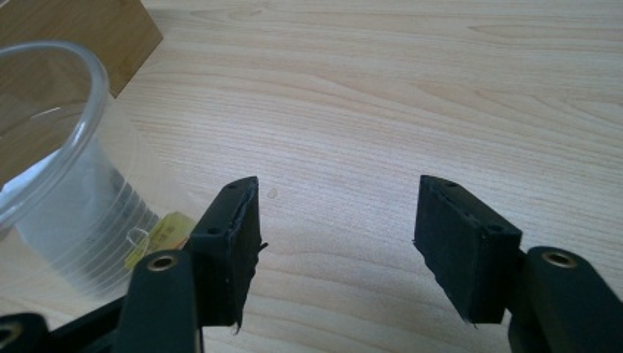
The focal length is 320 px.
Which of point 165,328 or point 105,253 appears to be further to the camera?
point 105,253

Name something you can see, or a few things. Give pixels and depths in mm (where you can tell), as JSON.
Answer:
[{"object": "yellow tag", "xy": [157, 237], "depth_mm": 124}, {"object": "cup", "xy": [59, 163]}]

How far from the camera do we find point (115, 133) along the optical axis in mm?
210

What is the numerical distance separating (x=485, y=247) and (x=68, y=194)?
0.380 feet

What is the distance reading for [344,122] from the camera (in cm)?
18.0

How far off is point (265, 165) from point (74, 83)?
0.092m

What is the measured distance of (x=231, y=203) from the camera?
0.277ft

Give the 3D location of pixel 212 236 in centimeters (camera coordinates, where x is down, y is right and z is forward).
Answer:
(1.3, -2.1, 6.8)

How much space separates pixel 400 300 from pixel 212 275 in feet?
0.283

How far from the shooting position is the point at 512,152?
0.153 m

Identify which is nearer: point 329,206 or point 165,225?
point 165,225

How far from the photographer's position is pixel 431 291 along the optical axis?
5.02 inches

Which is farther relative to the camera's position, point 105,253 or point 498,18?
point 498,18

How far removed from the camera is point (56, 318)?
0.479ft

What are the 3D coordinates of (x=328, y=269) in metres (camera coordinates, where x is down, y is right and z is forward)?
(0.041, 0.008, 0.139)

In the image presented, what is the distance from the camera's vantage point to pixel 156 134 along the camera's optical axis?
202 mm

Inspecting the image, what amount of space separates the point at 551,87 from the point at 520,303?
15.1 cm

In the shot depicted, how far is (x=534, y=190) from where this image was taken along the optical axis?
14.2cm
